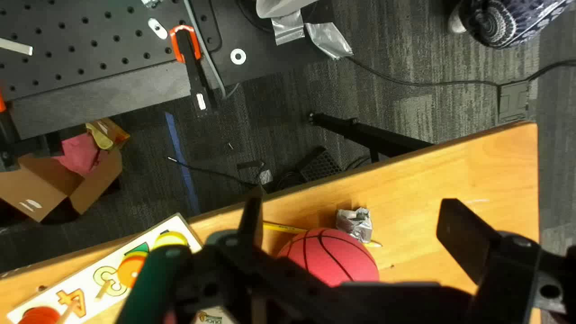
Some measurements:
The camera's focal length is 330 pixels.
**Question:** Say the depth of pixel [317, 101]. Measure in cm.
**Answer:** 136.9 centimetres

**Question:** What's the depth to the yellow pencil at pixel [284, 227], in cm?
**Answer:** 40.7 centimetres

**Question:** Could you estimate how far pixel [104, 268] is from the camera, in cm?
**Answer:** 38.7 centimetres

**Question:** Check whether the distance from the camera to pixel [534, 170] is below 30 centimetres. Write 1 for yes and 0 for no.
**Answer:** 0

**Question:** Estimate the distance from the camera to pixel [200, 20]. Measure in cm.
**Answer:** 39.7 centimetres

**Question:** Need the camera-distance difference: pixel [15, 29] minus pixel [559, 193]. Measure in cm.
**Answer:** -131.6 centimetres

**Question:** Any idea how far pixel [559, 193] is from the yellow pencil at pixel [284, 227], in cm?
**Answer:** 188.0 centimetres

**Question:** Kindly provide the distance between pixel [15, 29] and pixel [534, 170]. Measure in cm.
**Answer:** 66.0 centimetres

